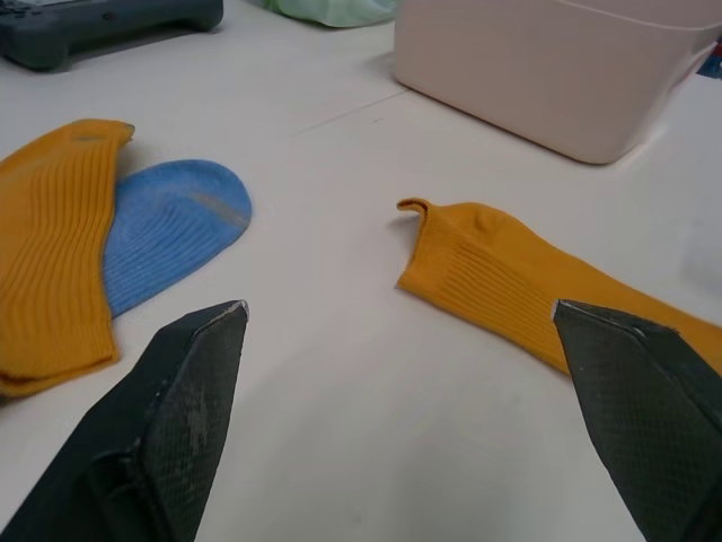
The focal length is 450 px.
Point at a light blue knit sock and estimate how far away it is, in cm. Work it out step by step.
Pixel: (182, 209)
Edge pixels: (104, 257), (238, 178)
Size in the image = √((238 - 104)² + (257 - 178)²) = 156 px
True size ≈ 8.1 cm
Distance = focal length × true size / size in the image = 450 × 8.1 / 156 = 23.4 cm
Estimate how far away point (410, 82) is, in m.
0.398
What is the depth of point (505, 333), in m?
0.199
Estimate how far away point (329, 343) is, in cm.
19.0
